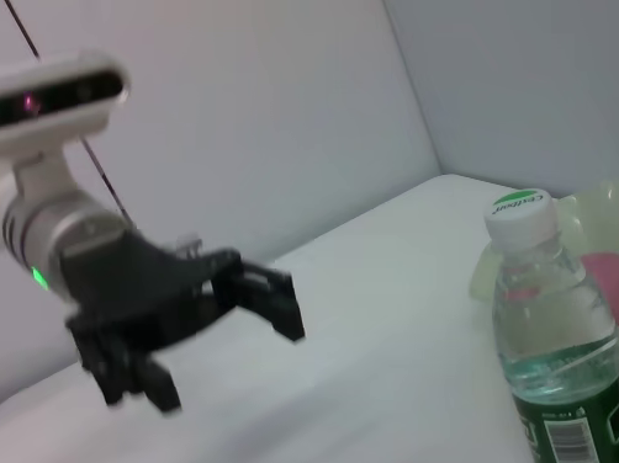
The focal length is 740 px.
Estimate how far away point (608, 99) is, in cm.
64.5
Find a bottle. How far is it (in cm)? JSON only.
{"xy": [556, 336], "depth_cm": 35.2}
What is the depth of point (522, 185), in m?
0.840
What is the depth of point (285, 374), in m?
0.652
